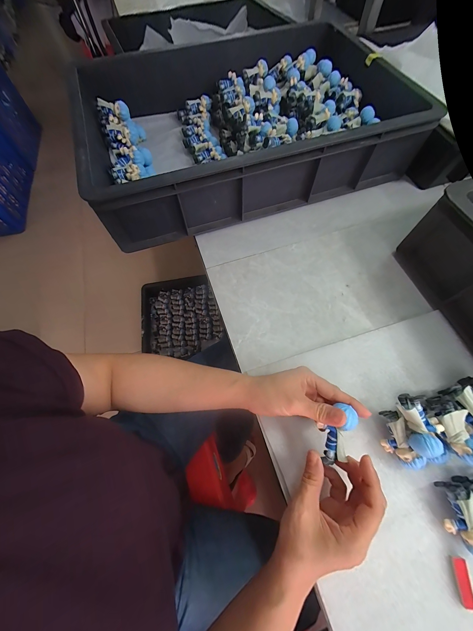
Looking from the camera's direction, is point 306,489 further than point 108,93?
No

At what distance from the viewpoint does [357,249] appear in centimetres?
41.5

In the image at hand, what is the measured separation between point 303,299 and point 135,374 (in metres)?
0.267

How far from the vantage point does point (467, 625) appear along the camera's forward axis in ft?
0.734

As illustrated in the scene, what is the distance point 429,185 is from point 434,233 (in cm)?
21.0

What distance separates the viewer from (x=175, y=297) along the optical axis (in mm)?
1161

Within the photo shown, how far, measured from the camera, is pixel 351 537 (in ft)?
0.656

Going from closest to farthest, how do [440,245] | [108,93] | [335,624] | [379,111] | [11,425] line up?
1. [11,425]
2. [335,624]
3. [440,245]
4. [379,111]
5. [108,93]

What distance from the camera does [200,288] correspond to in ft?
3.865

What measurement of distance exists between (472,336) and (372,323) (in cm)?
13.0

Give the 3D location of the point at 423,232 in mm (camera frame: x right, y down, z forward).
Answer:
(288, -128, 358)

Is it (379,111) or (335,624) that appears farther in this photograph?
(379,111)

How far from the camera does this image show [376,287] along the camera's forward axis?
0.381m

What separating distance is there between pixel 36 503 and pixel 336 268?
0.441 metres

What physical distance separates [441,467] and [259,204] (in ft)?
1.512

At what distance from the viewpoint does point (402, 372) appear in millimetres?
323

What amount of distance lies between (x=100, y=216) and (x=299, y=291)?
314mm

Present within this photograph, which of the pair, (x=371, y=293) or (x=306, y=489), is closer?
(x=306, y=489)

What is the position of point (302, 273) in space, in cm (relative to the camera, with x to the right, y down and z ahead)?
(11.3, -7.1, 39.3)

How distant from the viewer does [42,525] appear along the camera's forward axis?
15.0cm

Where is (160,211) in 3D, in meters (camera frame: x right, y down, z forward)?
(-0.115, -0.157, 0.351)

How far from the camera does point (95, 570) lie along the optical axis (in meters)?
0.162

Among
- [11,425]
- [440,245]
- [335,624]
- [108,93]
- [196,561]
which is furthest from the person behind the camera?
[108,93]
